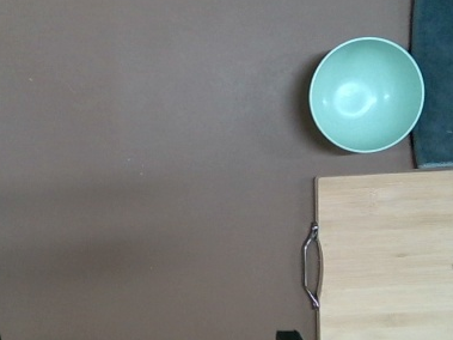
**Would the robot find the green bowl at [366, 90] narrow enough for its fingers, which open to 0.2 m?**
Yep

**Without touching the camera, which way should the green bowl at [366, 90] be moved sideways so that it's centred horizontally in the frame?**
left

